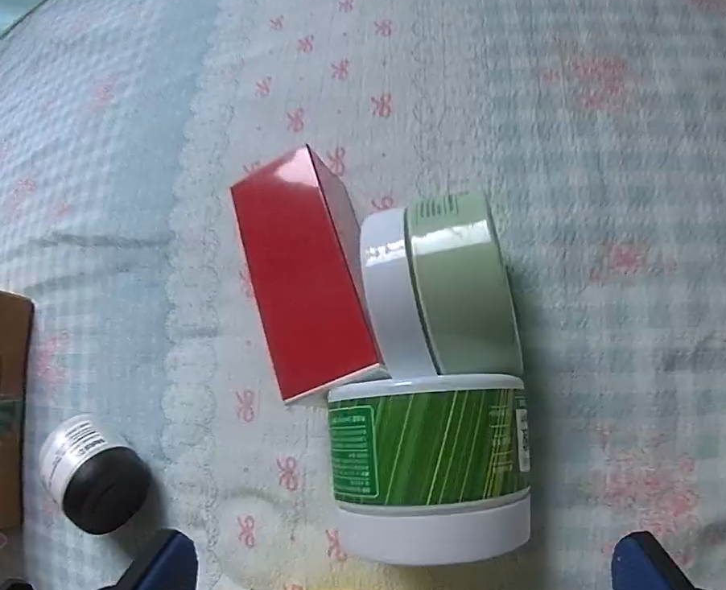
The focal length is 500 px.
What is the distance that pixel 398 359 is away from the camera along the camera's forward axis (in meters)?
0.150

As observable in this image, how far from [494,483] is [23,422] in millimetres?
317

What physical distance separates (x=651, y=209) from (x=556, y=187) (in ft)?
0.136

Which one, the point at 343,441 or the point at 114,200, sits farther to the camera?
the point at 114,200

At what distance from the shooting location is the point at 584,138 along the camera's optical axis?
197mm

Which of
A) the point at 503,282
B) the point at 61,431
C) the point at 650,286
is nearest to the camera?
the point at 503,282

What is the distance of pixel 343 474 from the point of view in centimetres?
14.4

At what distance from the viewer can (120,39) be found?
13.88 inches

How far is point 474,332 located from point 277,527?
0.131 meters

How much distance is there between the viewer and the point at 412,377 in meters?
0.152

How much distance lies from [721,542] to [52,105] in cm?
55.4

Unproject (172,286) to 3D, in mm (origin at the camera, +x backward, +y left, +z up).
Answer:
(-255, 103, 8)

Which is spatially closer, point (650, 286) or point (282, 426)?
point (650, 286)

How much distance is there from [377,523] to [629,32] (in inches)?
10.05

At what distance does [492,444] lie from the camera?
5.23 inches

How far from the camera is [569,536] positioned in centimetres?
15.8

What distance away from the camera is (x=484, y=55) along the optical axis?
22.6cm

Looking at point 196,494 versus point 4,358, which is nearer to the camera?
point 196,494

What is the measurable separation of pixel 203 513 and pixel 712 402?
233 millimetres

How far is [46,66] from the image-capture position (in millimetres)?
403

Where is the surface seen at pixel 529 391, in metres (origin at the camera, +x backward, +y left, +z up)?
(-0.179, -0.063, -0.036)

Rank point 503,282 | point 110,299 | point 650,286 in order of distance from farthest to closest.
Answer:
point 110,299, point 650,286, point 503,282

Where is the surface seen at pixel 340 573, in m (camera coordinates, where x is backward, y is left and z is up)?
(-0.187, 0.011, -0.117)
